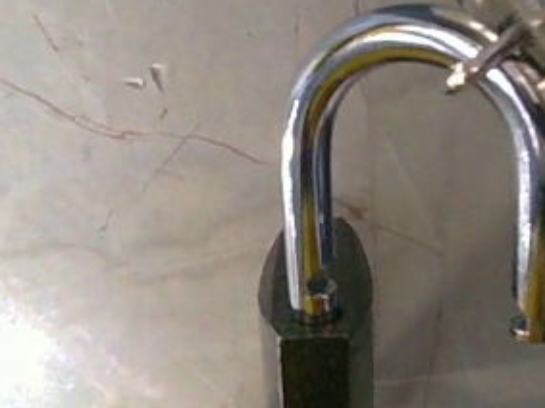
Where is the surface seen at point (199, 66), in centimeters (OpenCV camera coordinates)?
(-1.0, -2.0, 10.8)

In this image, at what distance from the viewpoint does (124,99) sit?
0.365ft

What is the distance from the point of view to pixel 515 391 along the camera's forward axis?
108mm

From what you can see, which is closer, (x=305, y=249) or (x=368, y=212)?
(x=305, y=249)

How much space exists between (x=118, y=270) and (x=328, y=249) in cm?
4.9

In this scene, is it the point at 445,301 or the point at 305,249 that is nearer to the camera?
the point at 305,249

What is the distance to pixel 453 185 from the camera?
0.343 feet

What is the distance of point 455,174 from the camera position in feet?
0.342

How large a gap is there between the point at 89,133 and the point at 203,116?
0.69 inches

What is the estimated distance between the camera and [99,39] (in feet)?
0.362

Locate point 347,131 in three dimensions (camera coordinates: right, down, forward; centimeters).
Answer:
(1.1, -1.0, 10.6)

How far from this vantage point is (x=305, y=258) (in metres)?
0.075

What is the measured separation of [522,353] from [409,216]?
0.084 ft

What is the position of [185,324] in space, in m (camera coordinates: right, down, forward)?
(-0.013, 0.018, 0.115)

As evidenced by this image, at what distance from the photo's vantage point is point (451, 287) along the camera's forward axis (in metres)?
0.107

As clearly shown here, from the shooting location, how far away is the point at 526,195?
0.206 feet

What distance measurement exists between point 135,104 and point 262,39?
0.83 inches

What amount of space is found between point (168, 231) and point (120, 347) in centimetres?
2.0

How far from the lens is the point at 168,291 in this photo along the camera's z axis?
0.376 ft
